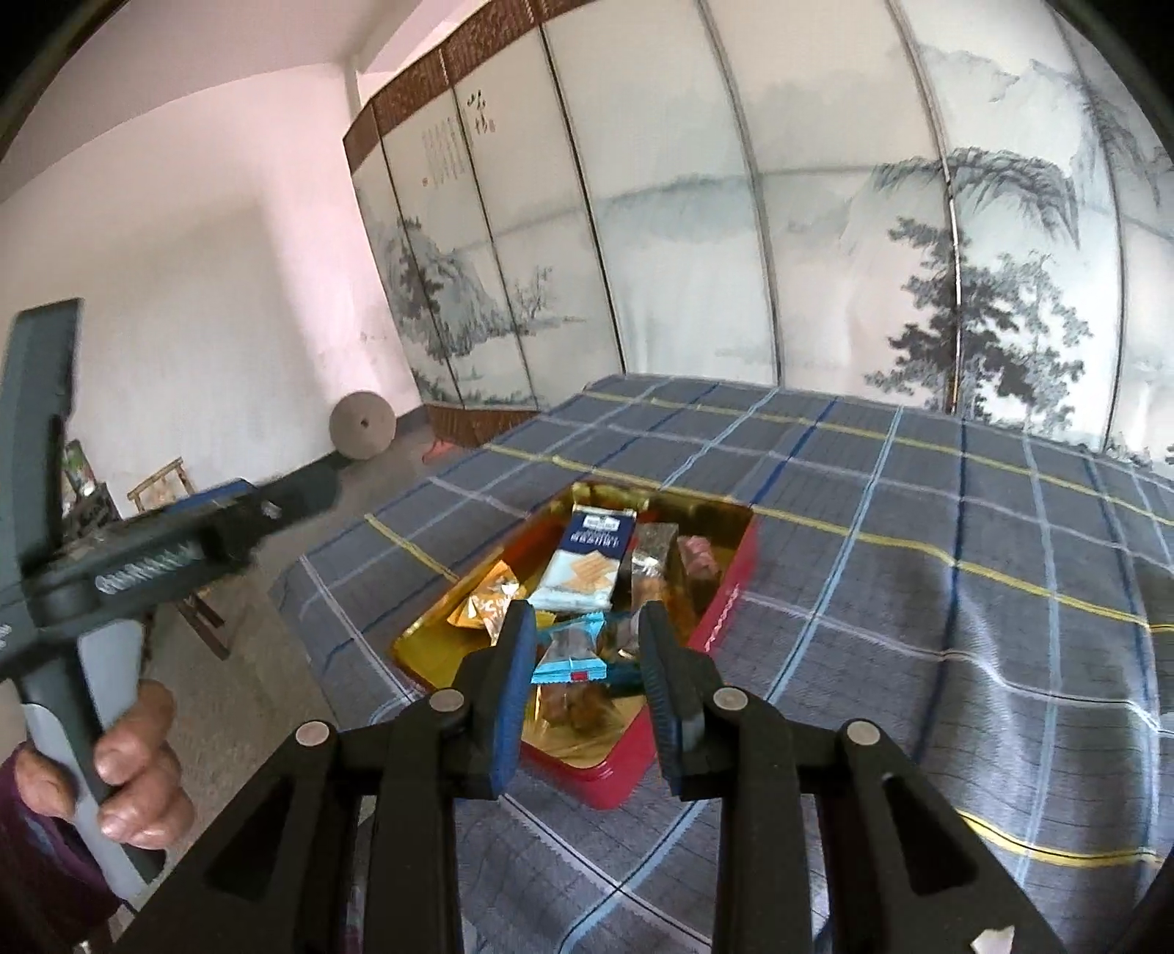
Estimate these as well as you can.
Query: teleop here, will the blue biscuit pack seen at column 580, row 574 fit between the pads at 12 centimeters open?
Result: yes
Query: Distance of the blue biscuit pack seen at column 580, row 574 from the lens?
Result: 33.4 centimeters
